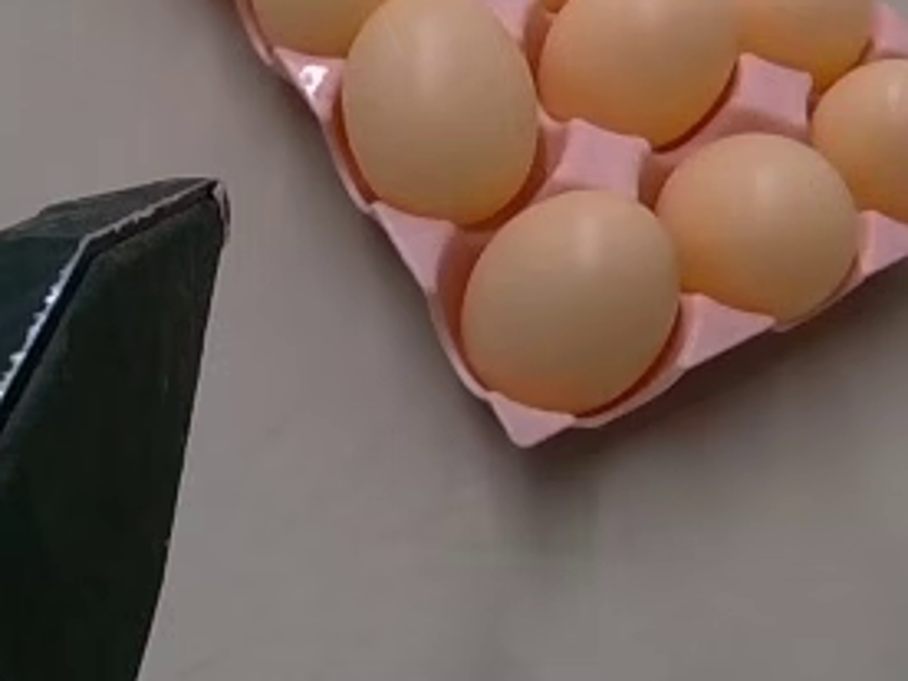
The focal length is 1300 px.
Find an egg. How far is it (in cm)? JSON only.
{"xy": [570, 294], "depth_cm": 23.9}
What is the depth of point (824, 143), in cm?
27.9
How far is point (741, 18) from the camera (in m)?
0.298
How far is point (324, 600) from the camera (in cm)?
23.3
